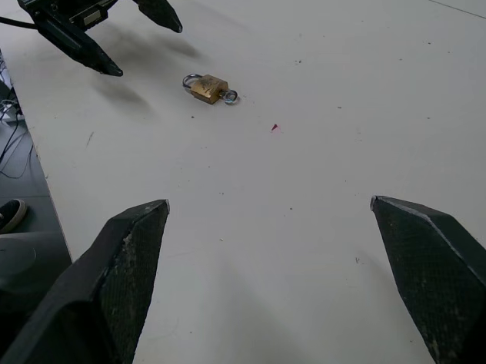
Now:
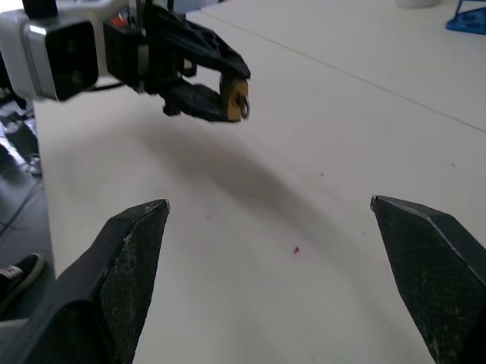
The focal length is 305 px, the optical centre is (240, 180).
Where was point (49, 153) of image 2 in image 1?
[16, 68]
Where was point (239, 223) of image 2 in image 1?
[219, 114]
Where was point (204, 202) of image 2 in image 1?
[183, 98]
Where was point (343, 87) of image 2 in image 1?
out of view
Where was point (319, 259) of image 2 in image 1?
[297, 137]
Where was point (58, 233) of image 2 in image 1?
[37, 138]
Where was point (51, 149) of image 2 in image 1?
[17, 64]
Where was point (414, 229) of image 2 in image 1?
on the gripper
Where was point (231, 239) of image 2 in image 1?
[211, 128]
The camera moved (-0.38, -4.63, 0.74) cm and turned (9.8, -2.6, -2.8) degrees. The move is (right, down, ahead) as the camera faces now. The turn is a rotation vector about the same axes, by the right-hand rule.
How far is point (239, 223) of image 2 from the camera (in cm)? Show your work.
Same point in image 1: (219, 114)
Lens distortion: small
With the camera's turn undone = (219, 114) rotated by (-9.8, 2.6, 2.8) degrees = (235, 167)
Disparity in y = 167 - 223 = -56 px
Pixels from centre = 167 - 180 = -13 px
Depth = (focal length · move down - pixels from centre · move ahead) / disparity = (305 · (-4.63) - (-13) · 0.74) / (-56) = (-1412.15 - (-9.62)) / (-56) = -1402.53 / (-56) = 25.0 cm
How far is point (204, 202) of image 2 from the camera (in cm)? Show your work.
Same point in image 1: (183, 98)
Lens distortion: small
With the camera's turn undone = (183, 98) rotated by (-9.8, 2.6, 2.8) degrees = (201, 150)
Disparity in y = 150 - 202 = -52 px
Pixels from centre = 150 - 180 = -30 px
Depth = (focal length · move down - pixels from centre · move ahead) / disparity = (305 · (-4.63) - (-30) · 0.74) / (-52) = (-1412.15 - (-22.2)) / (-52) = -1389.95 / (-52) = 26.7 cm
